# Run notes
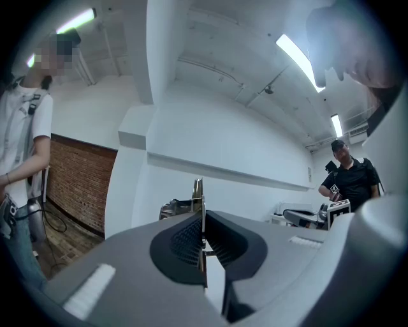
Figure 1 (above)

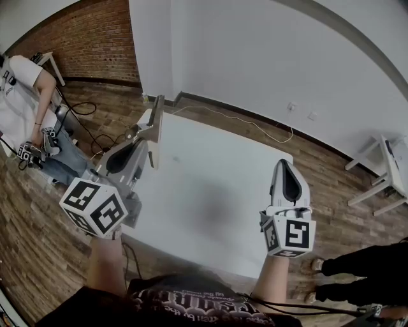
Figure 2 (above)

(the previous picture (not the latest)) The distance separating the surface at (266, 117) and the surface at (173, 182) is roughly 2.66 m.
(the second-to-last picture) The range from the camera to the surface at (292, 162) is 2.08 m.
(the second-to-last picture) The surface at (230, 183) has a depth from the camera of 1.59 m.
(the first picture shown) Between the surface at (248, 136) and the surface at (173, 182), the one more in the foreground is the surface at (173, 182).
